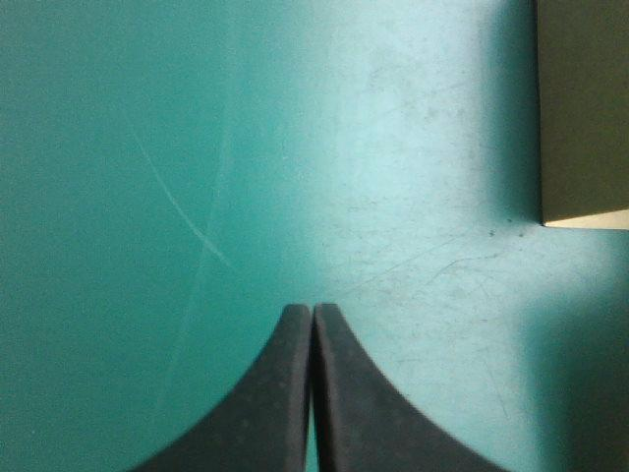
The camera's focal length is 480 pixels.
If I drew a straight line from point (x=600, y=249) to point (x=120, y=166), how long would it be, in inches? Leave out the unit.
11.1
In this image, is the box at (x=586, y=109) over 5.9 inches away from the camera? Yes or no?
Yes
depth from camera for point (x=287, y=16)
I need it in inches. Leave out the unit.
11.8
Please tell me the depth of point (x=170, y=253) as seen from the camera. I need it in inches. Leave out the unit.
11.2
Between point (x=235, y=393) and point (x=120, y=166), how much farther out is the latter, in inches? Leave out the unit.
8.4
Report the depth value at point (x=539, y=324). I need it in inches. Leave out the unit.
10.9
